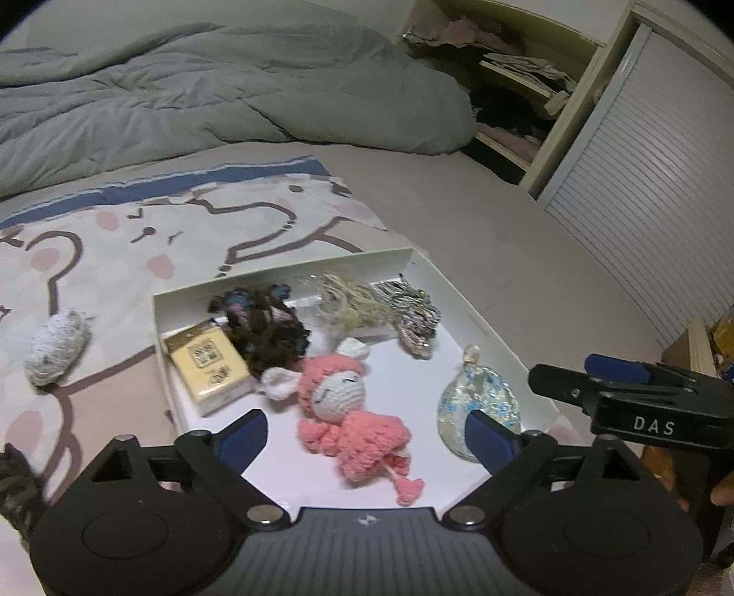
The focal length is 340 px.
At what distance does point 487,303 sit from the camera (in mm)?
514

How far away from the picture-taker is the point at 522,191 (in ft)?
3.046

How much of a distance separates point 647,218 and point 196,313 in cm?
109.2

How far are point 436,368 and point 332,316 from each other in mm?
130

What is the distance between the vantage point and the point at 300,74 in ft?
2.317

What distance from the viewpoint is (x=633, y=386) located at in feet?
0.430

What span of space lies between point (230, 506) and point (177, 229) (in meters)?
0.419

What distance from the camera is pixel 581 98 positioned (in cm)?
66.4

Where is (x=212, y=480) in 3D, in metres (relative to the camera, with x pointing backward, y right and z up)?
(-0.071, -0.037, -0.035)

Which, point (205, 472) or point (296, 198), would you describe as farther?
point (296, 198)

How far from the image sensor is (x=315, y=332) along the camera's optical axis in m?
0.346

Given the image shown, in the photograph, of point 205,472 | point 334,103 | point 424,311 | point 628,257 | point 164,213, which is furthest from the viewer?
point 628,257

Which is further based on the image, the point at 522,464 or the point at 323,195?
the point at 323,195

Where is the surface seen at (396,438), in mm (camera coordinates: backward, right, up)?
(-241, 22, -74)

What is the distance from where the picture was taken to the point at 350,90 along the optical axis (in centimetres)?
76.3

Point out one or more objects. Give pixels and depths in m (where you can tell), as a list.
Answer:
- floral pouch (477, 404)
- yellow card box (207, 367): 0.256 m
- white shallow box (464, 303): 0.386 m
- pink crochet doll (349, 413): 0.260 m
- knotted charm (413, 317): 0.356 m
- cartoon-print sheet (138, 239): 0.347 m

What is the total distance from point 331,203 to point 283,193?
78mm

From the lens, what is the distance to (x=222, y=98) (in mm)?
532
